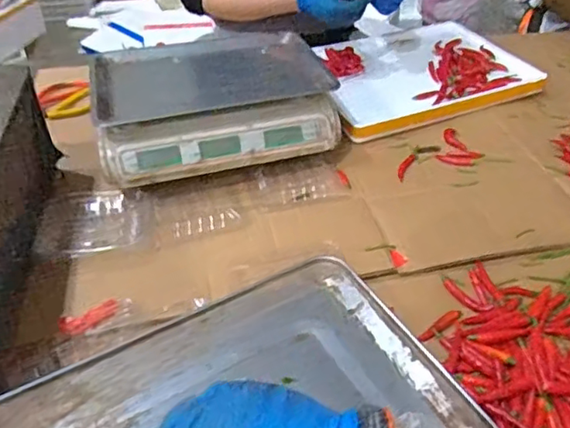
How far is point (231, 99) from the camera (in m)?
0.837
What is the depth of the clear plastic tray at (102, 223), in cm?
72.8
